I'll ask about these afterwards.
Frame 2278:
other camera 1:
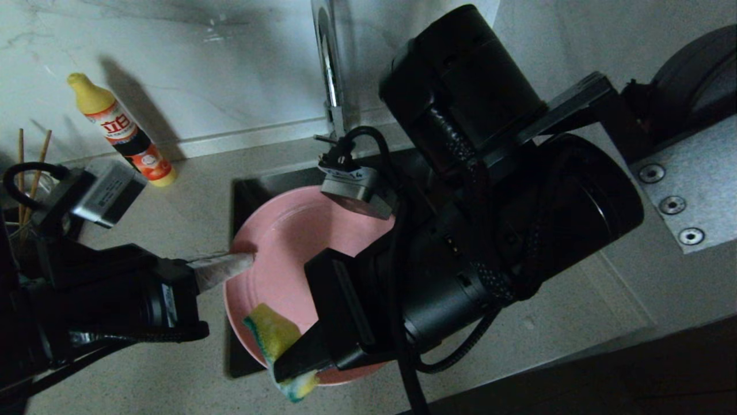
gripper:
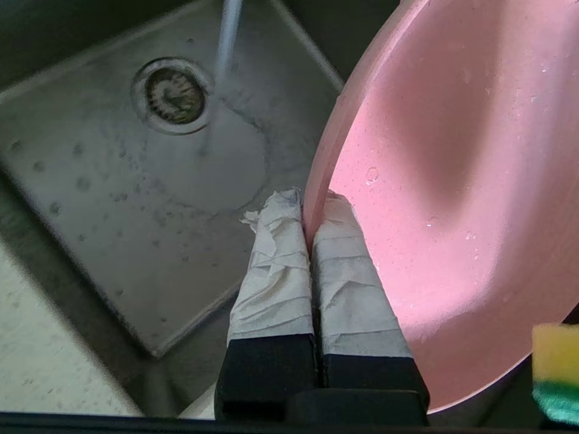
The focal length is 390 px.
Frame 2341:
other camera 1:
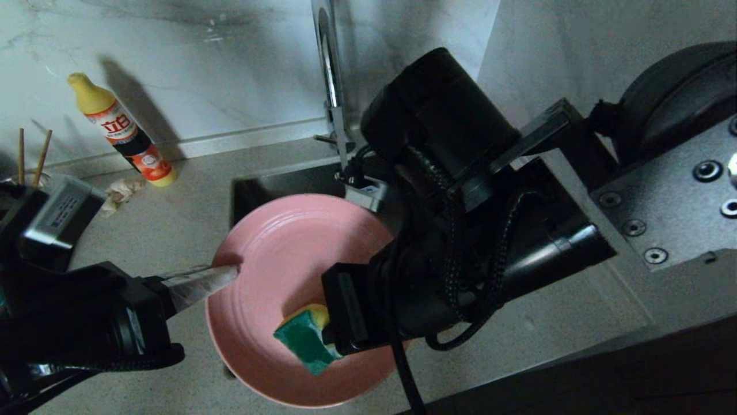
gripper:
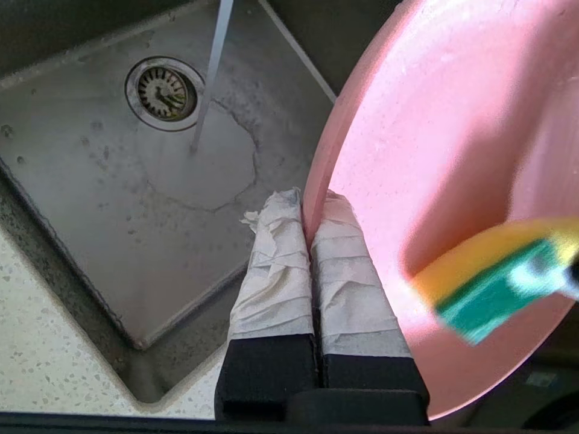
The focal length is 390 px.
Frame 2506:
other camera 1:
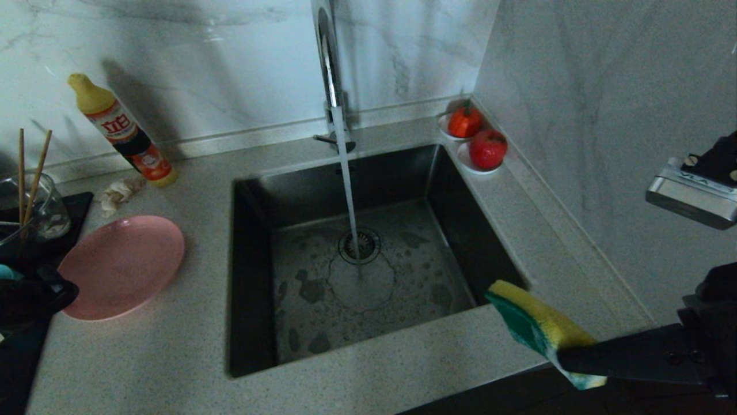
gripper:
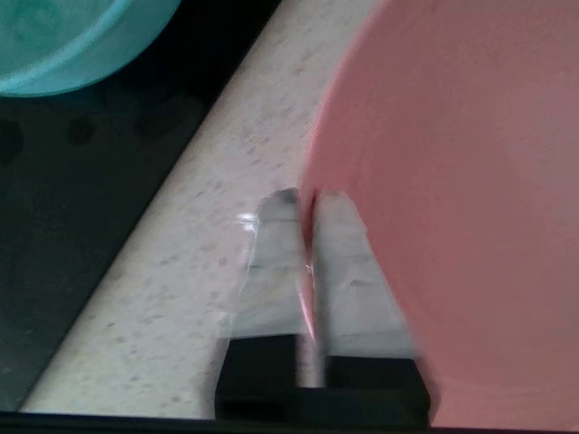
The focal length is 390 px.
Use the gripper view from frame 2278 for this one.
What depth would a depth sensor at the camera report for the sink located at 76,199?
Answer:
18.8 inches, roughly.
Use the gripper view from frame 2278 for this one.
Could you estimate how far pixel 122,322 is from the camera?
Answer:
Maybe 18.2 inches.
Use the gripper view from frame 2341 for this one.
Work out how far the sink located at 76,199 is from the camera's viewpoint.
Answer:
About 19.0 inches from the camera.
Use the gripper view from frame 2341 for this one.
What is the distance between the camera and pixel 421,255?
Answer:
The camera is 7.3 inches from pixel 421,255.
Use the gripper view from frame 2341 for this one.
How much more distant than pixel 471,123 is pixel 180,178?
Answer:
The gap is 15.0 inches.
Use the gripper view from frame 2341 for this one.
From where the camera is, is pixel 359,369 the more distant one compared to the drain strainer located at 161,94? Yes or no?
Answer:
No.
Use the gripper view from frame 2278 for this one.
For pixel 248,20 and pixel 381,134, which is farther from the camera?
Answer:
Pixel 248,20 is farther.
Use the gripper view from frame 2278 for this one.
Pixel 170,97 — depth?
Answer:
Somewhere near 22.2 inches.
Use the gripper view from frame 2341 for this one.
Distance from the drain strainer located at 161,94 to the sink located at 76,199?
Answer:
approx 7.9 inches
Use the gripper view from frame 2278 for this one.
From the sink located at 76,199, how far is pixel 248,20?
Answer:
About 15.7 inches.
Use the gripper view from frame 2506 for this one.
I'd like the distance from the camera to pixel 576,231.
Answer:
Estimated at 7.4 inches.
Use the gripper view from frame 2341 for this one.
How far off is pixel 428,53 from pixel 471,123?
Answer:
Best guess: 1.7 inches.
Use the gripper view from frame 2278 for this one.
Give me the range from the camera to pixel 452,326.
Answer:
Around 8.2 inches.
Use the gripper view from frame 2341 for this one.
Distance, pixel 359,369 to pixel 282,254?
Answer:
Estimated: 1.4 inches.
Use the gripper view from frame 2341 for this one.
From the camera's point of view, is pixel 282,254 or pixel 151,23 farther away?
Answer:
Pixel 151,23 lies farther out.
